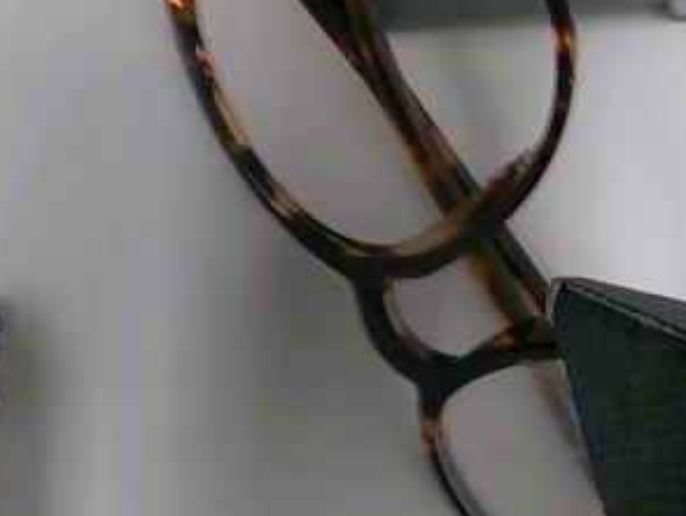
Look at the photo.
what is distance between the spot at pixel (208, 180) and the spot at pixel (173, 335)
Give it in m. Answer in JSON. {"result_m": 0.020}
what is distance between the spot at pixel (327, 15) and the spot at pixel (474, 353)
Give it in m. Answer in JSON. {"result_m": 0.051}
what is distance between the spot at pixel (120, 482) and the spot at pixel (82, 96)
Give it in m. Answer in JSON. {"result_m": 0.047}
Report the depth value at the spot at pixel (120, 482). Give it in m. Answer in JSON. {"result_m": 0.106}
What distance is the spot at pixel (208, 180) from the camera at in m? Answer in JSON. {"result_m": 0.118}
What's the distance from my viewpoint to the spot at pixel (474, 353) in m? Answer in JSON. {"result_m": 0.132}
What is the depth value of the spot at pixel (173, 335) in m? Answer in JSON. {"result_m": 0.113}
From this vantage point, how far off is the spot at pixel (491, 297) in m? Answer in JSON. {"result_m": 0.135}
